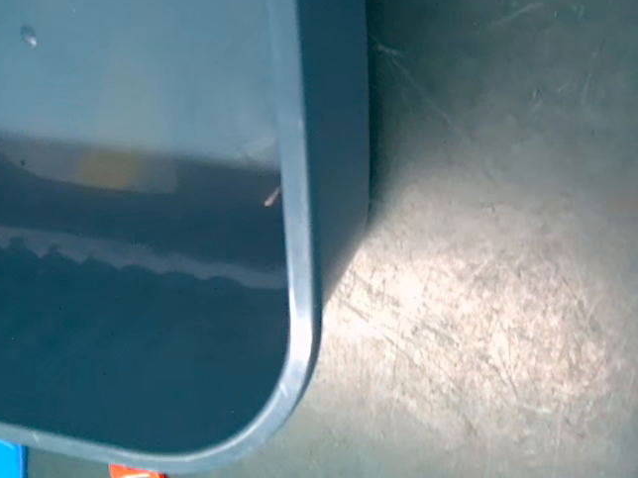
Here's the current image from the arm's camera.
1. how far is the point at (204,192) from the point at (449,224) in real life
The actual distance between the point at (449,224) and the point at (204,192) is close to 3.1 inches.
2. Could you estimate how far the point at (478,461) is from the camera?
From where the picture was taken, the point at (478,461) is about 8.5 inches away.
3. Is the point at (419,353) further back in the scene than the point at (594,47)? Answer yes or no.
yes
